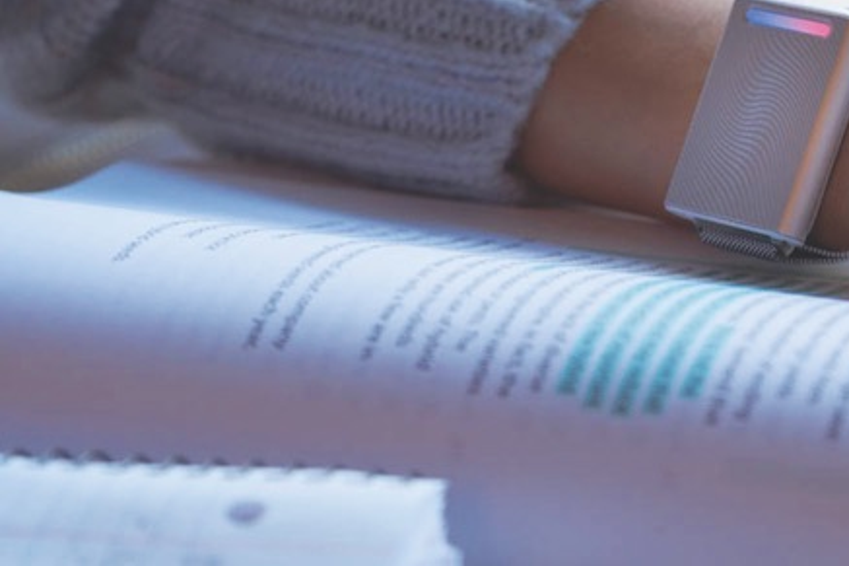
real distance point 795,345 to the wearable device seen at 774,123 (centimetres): 9.5
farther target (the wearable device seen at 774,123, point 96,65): point 96,65
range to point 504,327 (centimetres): 53.1
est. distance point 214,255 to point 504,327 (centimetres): 7.0
